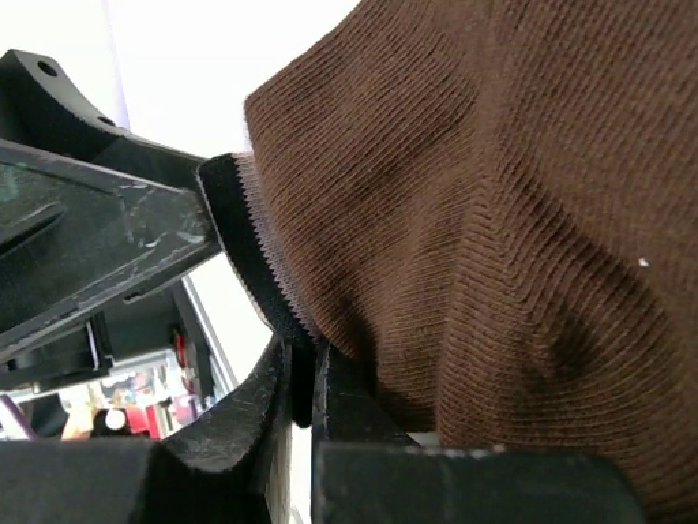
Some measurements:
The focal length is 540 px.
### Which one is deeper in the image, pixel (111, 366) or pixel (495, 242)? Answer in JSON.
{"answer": "pixel (111, 366)"}

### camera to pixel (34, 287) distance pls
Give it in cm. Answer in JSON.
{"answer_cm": 12.9}

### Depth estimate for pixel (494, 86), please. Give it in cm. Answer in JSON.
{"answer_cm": 7.2}

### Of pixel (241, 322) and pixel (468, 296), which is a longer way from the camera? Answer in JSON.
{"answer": "pixel (241, 322)"}

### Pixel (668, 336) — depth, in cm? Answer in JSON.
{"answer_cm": 5.8}

